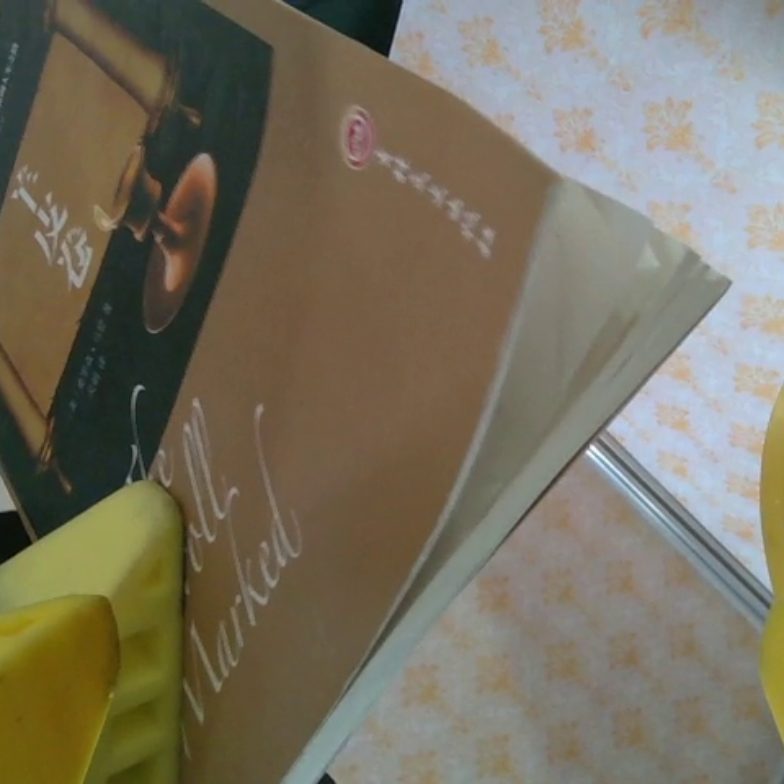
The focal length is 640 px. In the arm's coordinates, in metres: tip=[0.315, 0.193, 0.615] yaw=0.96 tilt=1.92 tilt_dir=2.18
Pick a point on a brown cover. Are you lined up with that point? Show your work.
Brown cover: pixel (335, 327)
Spot straight below the gripper: (442, 626)
Offset right in the image ≈ 0.019 m (as if seen from straight overhead; perspective puts the point's pixel left of the landing spot)
Offset up in the image ≈ 0.003 m
Image right, in the arm's axes = (cos(yaw), sin(yaw)) = (cos(0.96), sin(0.96)) = (0.574, 0.819)
Image up, in the arm's axes = (-sin(yaw), cos(yaw)) = (-0.819, 0.574)
Move = offset right × image right + offset up × image up = 0.019 × (0.574, 0.819) + 0.003 × (-0.819, 0.574) = (0.008, 0.017) m
Target = tip + move = (0.315, 0.193) + (0.008, 0.017) = (0.323, 0.210) m
Distance to move = √(0.008² + 0.017²) = 0.019 m
Lined up (within 0.02 m)? 0.019 < 0.02, so yes
